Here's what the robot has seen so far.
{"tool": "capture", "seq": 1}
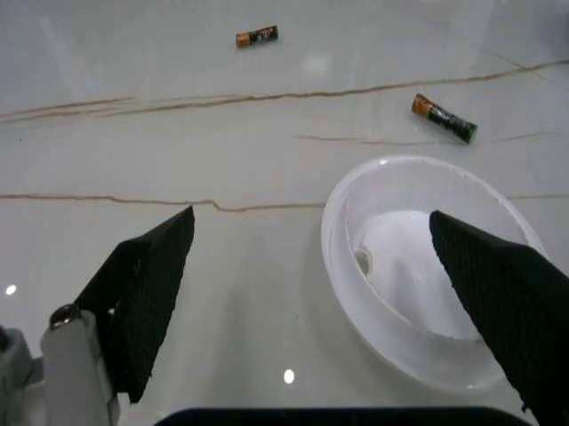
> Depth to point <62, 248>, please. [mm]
approximately 166 millimeters
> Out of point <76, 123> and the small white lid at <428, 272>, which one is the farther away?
point <76, 123>
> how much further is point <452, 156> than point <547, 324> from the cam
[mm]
approximately 111 millimeters
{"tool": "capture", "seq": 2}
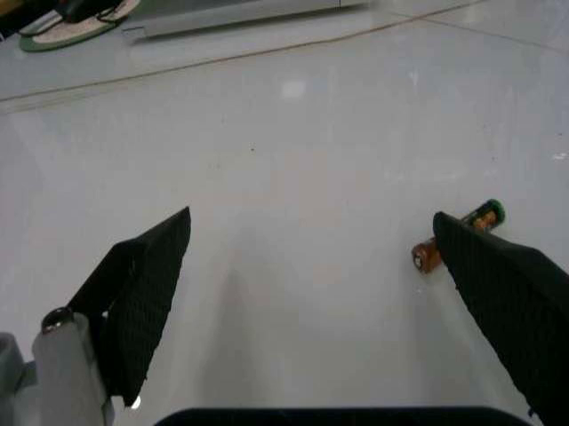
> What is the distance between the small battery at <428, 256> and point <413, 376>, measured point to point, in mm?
approximately 37 millimeters
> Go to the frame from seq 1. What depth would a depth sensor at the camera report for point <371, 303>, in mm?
approximately 118 millimeters
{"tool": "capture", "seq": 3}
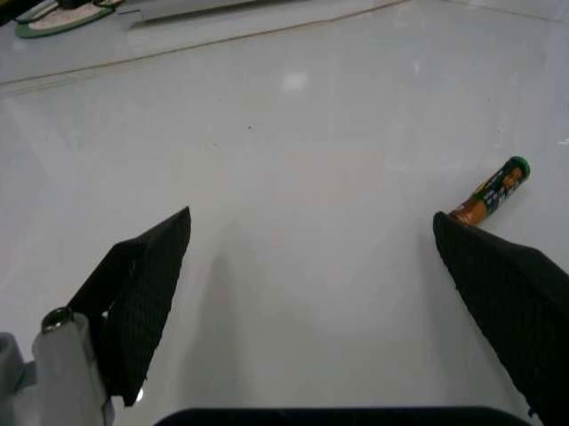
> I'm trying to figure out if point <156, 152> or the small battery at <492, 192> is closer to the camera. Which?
the small battery at <492, 192>
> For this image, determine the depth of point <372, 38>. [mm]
approximately 224 millimeters
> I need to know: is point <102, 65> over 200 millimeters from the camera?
yes
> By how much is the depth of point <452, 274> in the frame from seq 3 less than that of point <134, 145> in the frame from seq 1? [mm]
110 millimeters
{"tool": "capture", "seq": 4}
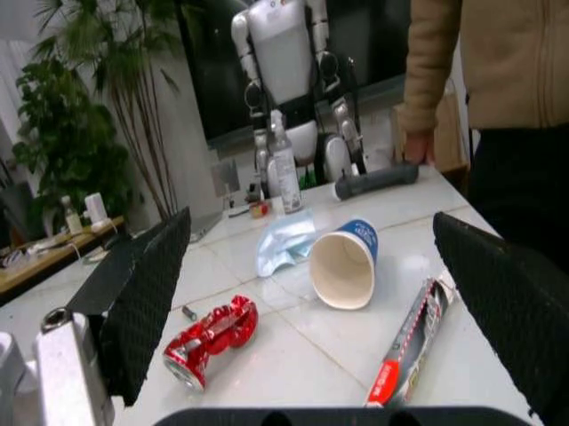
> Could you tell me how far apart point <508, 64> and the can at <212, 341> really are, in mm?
approximately 642 millimeters
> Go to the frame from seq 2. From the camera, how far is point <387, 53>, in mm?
approximately 235 millimeters
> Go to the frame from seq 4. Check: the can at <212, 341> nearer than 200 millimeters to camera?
no
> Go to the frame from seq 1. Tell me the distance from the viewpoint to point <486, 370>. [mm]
approximately 108 millimeters
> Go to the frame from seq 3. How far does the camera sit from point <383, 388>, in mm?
approximately 88 millimeters
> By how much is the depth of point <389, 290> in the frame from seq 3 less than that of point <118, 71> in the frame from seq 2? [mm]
210 millimeters
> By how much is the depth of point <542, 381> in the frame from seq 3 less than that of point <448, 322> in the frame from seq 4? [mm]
253 millimeters
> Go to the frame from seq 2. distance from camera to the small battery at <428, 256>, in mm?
approximately 116 millimeters
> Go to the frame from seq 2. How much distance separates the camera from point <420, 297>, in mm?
approximately 113 millimeters
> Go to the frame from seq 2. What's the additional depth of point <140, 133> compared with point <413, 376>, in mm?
approximately 128 millimeters
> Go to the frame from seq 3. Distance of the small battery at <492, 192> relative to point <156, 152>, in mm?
approximately 181 millimeters
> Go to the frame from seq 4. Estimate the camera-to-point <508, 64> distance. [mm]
approximately 541 millimeters
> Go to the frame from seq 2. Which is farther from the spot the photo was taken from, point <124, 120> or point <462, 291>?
point <124, 120>
